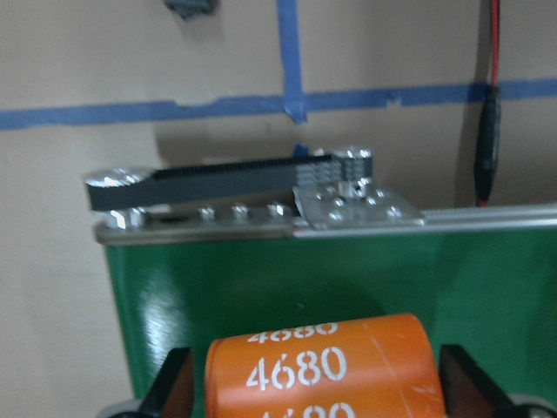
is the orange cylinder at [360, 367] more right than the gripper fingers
Yes
